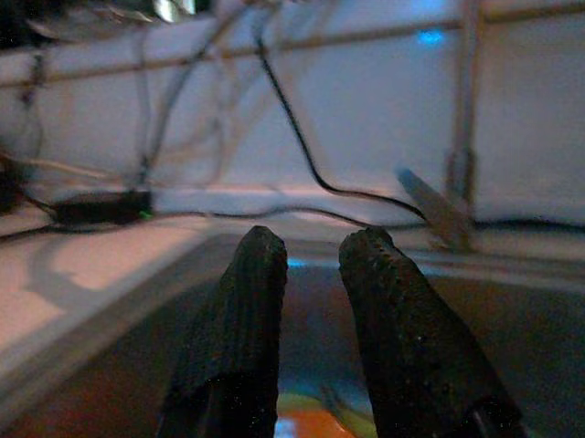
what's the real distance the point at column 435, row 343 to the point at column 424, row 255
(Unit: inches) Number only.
11.5

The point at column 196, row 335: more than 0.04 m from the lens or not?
yes

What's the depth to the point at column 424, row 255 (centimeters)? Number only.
33.6

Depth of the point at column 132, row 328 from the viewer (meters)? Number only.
0.287

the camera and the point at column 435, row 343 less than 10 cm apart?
yes

